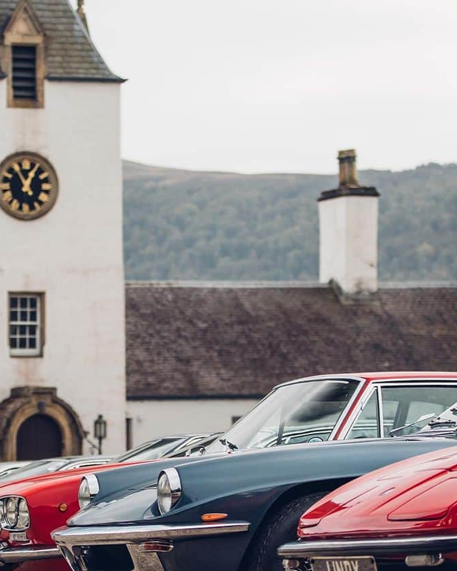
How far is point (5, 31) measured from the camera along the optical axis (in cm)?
4661

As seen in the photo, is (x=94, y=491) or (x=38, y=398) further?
(x=38, y=398)

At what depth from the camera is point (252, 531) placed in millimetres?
9875

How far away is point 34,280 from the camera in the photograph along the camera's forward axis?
46.8m

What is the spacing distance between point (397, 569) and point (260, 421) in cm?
358

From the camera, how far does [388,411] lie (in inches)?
446

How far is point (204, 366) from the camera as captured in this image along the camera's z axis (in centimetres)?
5079

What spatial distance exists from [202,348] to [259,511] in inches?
1645

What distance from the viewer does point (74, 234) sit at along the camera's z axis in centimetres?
4720

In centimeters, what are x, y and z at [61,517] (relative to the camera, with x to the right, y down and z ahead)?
(-118, 163, 1255)

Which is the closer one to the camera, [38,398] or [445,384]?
[445,384]

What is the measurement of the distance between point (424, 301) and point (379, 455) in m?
46.6

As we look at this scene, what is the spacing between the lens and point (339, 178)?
5813 centimetres

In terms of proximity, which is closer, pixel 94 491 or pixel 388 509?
pixel 388 509

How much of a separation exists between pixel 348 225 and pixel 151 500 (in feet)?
154

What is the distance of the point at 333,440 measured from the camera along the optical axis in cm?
1077

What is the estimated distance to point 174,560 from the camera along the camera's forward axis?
991cm

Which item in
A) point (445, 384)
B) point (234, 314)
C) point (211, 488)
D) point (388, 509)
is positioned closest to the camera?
point (388, 509)

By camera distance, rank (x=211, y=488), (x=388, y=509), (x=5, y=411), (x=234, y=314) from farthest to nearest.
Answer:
(x=234, y=314), (x=5, y=411), (x=211, y=488), (x=388, y=509)

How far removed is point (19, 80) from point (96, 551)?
37.4 meters

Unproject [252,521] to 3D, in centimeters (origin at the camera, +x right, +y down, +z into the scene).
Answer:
(13, 130, 987)

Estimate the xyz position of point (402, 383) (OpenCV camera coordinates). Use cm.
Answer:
(112, 63, 1151)

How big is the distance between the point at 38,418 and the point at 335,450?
36.5 m
